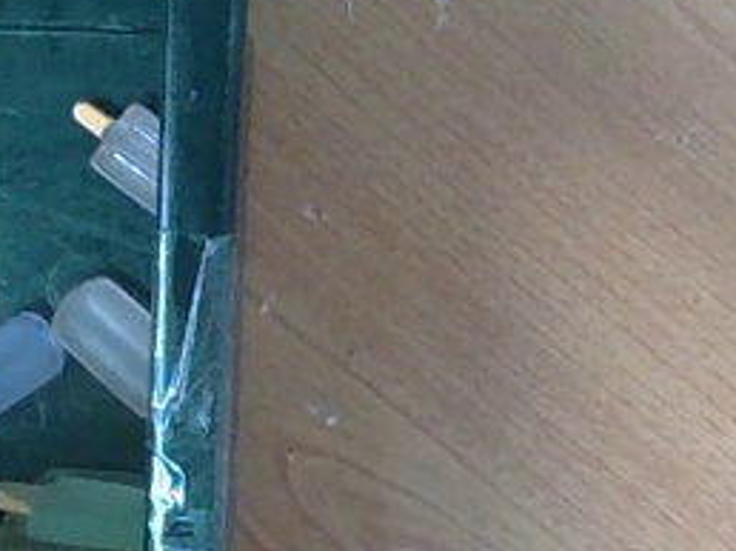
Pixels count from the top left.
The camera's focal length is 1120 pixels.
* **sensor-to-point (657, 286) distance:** 214 mm
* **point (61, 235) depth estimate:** 212 mm
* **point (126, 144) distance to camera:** 207 mm
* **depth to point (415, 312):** 216 mm
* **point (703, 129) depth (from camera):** 210 mm
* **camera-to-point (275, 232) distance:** 215 mm
